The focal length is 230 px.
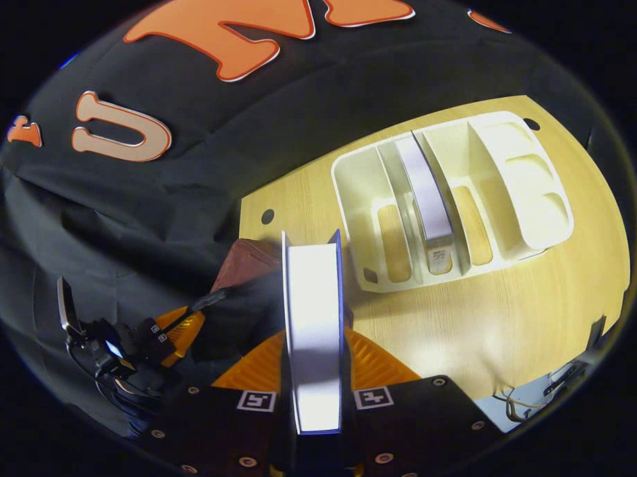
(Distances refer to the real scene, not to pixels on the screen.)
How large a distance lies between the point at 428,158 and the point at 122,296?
0.966 metres

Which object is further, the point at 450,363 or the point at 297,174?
the point at 297,174

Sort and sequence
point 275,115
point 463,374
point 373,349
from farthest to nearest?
point 275,115 > point 463,374 > point 373,349

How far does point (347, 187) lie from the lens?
1.269 feet

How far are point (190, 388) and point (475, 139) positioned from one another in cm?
42.9

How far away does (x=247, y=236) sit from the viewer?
2.381 ft

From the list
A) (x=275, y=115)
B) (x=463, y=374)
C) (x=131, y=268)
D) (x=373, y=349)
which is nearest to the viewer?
(x=373, y=349)

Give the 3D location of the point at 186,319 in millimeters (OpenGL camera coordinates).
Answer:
(-190, -133, -262)

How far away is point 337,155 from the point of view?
605 millimetres

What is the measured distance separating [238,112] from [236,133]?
7.6cm

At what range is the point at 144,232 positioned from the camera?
2.029 ft

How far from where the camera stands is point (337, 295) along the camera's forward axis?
12.7 cm

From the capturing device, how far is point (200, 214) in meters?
0.664

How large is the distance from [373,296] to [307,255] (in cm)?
35.7

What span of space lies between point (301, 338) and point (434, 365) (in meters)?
0.381

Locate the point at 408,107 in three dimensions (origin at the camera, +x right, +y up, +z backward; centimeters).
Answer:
(22.9, 36.8, -43.3)

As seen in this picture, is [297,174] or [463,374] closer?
[463,374]

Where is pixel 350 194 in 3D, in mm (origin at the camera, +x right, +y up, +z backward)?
(58, 91, -395)

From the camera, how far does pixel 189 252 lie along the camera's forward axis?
734mm

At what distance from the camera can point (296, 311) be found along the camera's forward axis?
124mm

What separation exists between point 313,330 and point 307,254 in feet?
0.171

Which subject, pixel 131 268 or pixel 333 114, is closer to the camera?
pixel 333 114

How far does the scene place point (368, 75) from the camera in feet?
1.024
